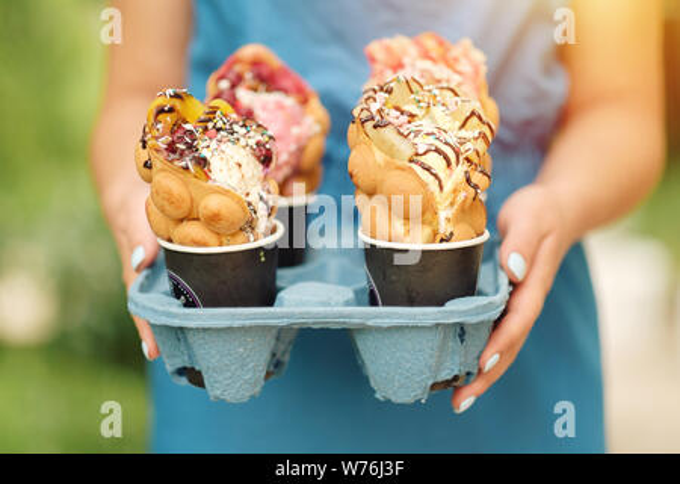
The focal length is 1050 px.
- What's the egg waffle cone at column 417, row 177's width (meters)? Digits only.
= 0.094
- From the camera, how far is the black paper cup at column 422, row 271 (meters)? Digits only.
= 0.642
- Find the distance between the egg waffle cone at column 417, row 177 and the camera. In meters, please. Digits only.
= 0.621
